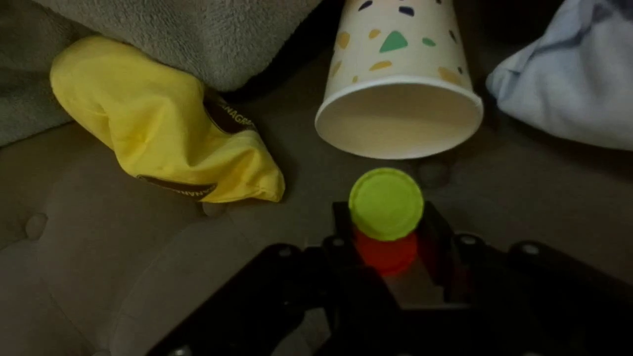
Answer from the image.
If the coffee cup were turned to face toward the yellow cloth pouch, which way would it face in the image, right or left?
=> left
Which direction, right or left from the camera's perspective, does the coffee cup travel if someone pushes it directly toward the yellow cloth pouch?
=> left
